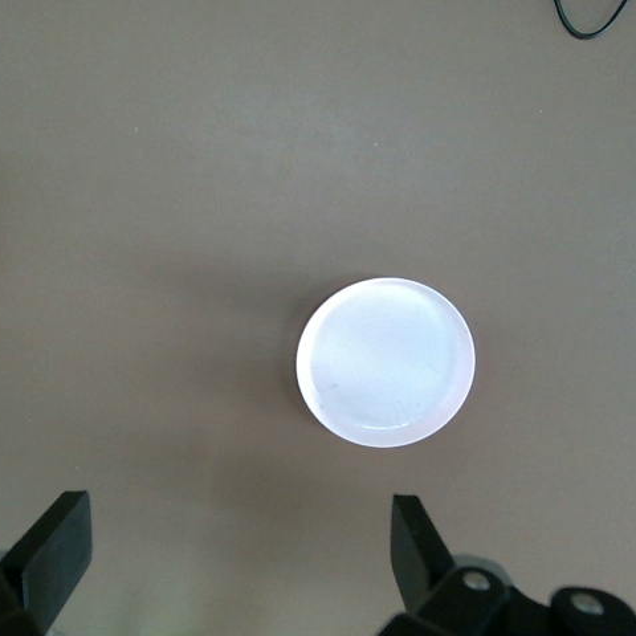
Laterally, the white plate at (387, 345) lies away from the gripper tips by 13 centimetres right.
